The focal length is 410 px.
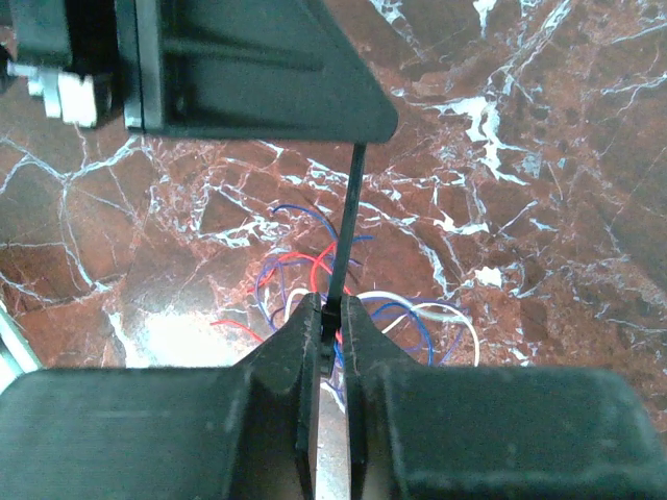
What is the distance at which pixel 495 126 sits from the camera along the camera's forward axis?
0.326 meters

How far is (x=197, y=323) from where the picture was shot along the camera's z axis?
0.329 m

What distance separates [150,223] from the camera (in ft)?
1.127

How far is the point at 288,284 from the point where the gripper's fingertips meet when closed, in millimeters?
180

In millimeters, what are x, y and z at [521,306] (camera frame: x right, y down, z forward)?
(140, 40, 307)

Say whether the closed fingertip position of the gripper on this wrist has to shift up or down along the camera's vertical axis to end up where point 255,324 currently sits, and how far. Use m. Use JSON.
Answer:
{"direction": "down", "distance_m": 0.039}

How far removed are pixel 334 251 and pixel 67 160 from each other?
25.2 centimetres

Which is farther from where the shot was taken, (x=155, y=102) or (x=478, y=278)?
(x=478, y=278)

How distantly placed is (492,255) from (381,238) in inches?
3.37

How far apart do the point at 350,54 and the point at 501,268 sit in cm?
23.3

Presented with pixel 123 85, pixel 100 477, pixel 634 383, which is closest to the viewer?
pixel 100 477

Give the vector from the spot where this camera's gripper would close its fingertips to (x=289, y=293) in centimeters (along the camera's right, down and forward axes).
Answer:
(-3.2, 1.4, 17.6)

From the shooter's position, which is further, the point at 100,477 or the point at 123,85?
the point at 123,85

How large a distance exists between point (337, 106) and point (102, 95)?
6.8 centimetres

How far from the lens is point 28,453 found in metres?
0.030

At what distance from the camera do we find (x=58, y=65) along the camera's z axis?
91 mm

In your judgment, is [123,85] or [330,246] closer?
[123,85]

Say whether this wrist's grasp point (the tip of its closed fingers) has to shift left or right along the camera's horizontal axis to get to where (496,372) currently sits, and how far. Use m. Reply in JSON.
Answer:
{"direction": "right", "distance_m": 0.019}

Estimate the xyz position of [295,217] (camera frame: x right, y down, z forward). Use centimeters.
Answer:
(-3.3, -2.9, 33.2)

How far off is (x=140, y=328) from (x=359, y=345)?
0.965 feet

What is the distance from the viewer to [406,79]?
33.7 centimetres

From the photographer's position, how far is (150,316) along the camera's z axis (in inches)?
13.13

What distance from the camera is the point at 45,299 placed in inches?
13.56

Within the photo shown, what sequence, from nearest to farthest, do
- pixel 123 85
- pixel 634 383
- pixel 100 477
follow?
pixel 100 477, pixel 123 85, pixel 634 383

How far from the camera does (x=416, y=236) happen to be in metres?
0.321

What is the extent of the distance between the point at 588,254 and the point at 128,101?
1.048 ft

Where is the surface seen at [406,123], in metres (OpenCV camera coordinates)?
(0.058, -0.106, 0.333)
